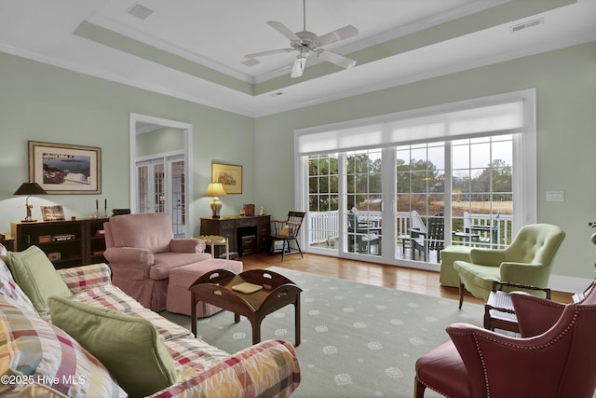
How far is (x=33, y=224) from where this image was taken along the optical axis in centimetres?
370

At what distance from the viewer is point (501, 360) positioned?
124 centimetres

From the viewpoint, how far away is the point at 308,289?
391 cm

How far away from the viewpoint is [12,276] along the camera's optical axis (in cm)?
183

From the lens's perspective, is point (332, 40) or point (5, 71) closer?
point (332, 40)

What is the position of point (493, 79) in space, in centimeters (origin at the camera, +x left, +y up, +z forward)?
(-261, 160, 421)

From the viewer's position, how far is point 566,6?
306 cm

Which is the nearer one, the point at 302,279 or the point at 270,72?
the point at 302,279

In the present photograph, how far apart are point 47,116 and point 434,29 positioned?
5001 mm

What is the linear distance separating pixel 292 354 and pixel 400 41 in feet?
13.4

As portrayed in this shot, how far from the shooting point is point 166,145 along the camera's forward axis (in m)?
7.10

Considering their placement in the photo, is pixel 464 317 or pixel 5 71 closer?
pixel 464 317

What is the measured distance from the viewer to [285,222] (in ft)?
19.9

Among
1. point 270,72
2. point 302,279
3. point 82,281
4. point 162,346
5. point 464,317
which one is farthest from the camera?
point 270,72

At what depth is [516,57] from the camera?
4023mm

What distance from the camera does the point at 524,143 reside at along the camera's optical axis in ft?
13.2

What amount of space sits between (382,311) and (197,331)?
1.76 meters

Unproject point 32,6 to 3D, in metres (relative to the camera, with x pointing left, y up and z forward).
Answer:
(2.53, 1.83, 2.99)

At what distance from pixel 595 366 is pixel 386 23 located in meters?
3.91

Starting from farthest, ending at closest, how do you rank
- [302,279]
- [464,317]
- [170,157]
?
[170,157]
[302,279]
[464,317]

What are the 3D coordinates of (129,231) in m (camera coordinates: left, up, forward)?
(1.86, -0.36, 3.47)

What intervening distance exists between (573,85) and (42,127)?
655cm

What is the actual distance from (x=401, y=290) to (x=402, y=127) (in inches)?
102
